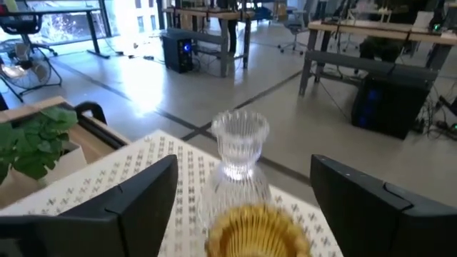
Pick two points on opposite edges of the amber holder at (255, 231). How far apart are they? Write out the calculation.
Real span ≈ 3.6 cm
Edges: (209, 230), (303, 230)
Span in the image = 303 - 209 = 94 px
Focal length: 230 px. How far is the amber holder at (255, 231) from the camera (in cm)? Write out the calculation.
Depth = focal length · real span / span in the image = 230 · 3.6 / 94 = 8.8 cm
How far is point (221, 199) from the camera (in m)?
0.179
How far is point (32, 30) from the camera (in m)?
3.445
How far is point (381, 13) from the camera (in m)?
2.221
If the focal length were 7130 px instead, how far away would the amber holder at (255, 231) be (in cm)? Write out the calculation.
Depth = focal length · real span / span in the image = 7130 · 3.6 / 94 = 273.1 cm
